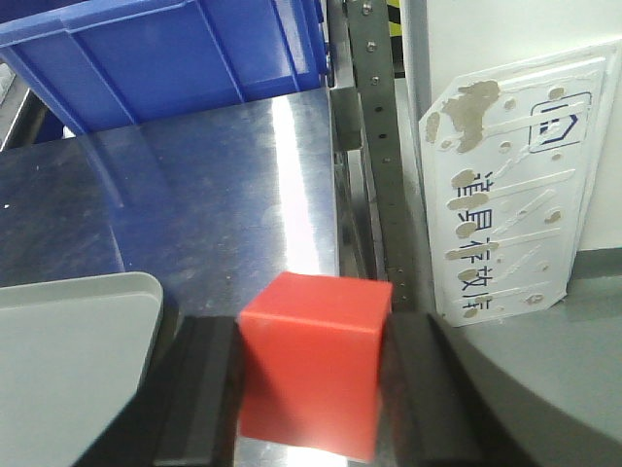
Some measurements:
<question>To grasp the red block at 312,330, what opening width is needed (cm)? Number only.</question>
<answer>3.1</answer>
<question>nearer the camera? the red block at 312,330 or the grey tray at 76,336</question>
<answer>red block</answer>
